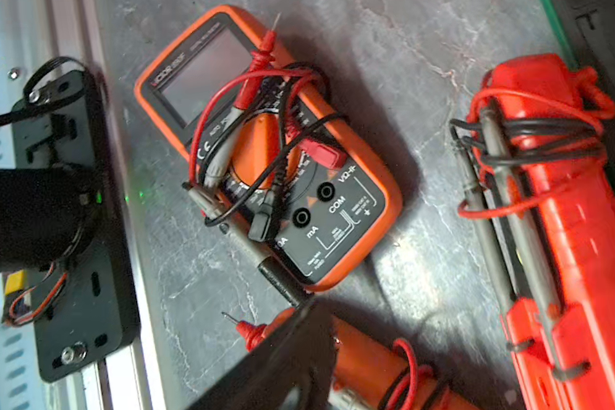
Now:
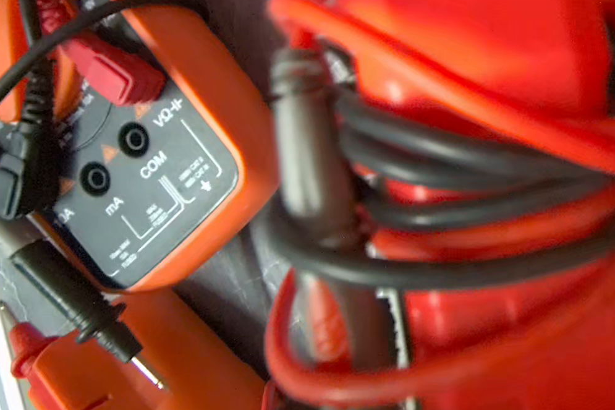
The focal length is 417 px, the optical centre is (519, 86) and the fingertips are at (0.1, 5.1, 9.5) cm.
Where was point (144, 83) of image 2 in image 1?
[341, 157]
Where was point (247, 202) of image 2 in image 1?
[387, 220]
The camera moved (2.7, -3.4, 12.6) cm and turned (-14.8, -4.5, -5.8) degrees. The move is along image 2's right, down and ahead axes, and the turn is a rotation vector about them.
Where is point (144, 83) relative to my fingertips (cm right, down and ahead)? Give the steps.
In image 1: (341, 157)
Lens distortion: small
With the camera's turn undone = (341, 157) rotated by (14.8, 4.5, 5.8) degrees = (379, 32)
Shift in x = 379 - 144 = 235 px
Pixels from centre = 379 - 519 = -140 px
Depth = (focal length × move right - pixels from centre × move ahead) / shift = (417 × 2.7 - (-140) × 12.6) / 235 = (1125.9 - (-1764)) / 235 = 2889.9 / 235 = 12.3 cm
Right of the camera = (x - centre x) × depth / focal length = (144 - 519) × 12.3 / 417 = -11.1 cm
Down from the camera = (y - centre y) × depth / focal length = (83 - 86) × 12.3 / 417 = -0.1 cm
Offset = (right, down, depth) - fingertips = (-11.1, -0.1, 12.3) - (0.1, 5.1, 9.5) = (-11.2, -5.2, 2.8) cm
Would closing now pinch that exact spot? no
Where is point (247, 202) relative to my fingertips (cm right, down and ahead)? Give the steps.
In image 1: (387, 220)
Lens distortion: small
With the camera's turn undone = (387, 220) rotated by (14.8, 4.5, 5.8) degrees = (420, 95)
Shift in x = 420 - 247 = 173 px
Pixels from centre = 420 - 519 = -99 px
Depth = (focal length × move right - pixels from centre × move ahead) / shift = (417 × 2.7 - (-99) × 12.6) / 173 = (1125.9 - (-1247.4)) / 173 = 2373.3 / 173 = 13.7 cm
Right of the camera ≈ -8.9 cm
Down from the camera ≈ 3.6 cm
Offset = (right, down, depth) - fingertips = (-8.9, 3.6, 13.7) - (0.1, 5.1, 9.5) = (-9.0, -1.5, 4.2) cm
Would closing now pinch that exact spot? no
